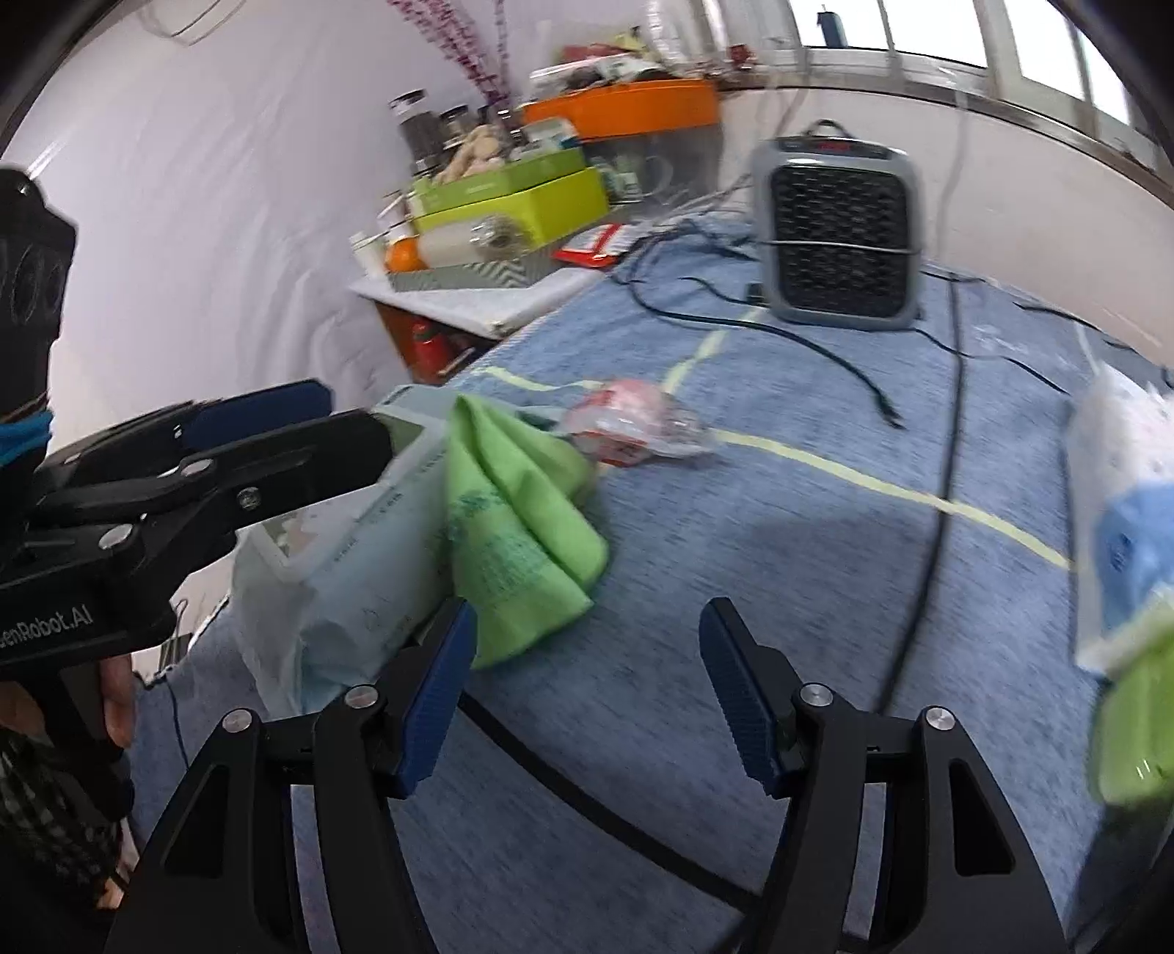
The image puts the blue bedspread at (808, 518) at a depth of 16.7 cm.
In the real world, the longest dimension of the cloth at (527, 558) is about 8.1 cm.
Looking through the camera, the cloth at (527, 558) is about 15.2 cm away.
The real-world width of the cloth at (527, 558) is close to 5.0 cm.
